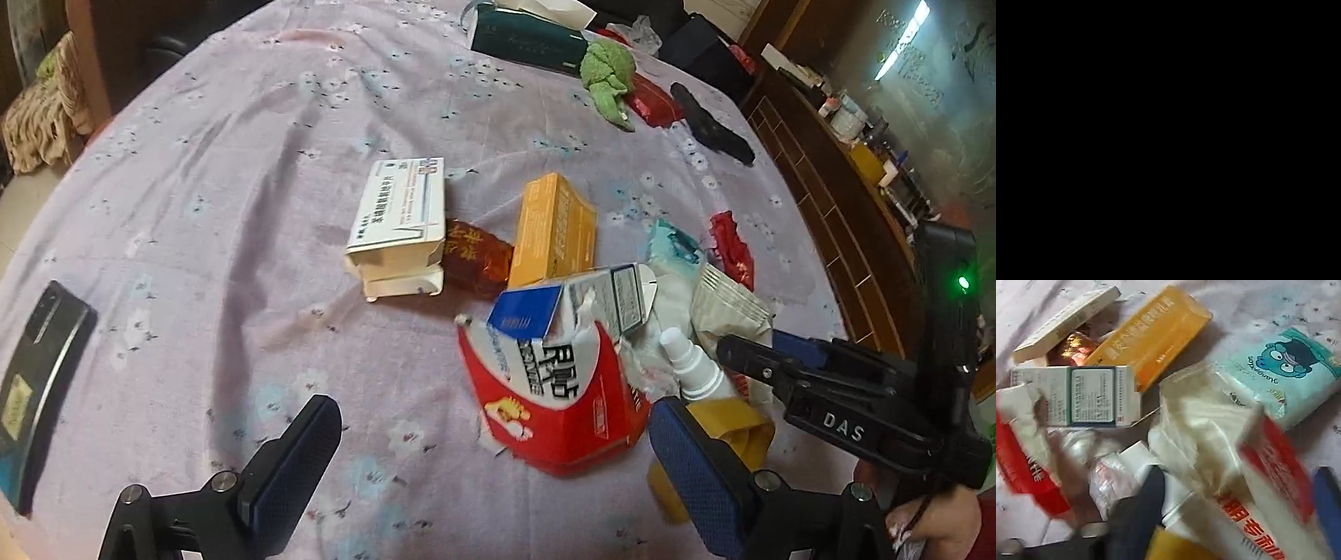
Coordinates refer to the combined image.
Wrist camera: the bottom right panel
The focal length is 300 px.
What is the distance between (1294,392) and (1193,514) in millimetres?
92

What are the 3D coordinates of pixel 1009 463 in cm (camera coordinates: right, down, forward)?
(-9.1, 2.5, 15.1)

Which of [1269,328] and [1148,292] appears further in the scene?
[1148,292]

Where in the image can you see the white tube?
[1263, 525]

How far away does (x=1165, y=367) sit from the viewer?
0.662ft

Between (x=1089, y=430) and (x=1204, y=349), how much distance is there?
0.110 meters

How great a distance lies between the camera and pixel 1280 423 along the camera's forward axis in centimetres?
16.0

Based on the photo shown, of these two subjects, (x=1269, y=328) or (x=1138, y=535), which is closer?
(x=1138, y=535)

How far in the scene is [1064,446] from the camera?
159 mm

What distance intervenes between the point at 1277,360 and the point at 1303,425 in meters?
0.044

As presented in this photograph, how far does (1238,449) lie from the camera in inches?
3.96

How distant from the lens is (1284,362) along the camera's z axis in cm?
17.2

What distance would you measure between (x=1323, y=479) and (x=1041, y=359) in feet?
0.730

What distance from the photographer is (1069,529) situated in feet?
0.640

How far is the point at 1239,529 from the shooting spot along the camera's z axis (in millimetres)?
122

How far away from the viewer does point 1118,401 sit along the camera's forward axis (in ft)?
0.539

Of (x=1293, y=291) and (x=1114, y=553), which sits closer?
(x=1114, y=553)

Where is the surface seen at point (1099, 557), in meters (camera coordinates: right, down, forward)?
(-0.021, 0.039, 0.078)
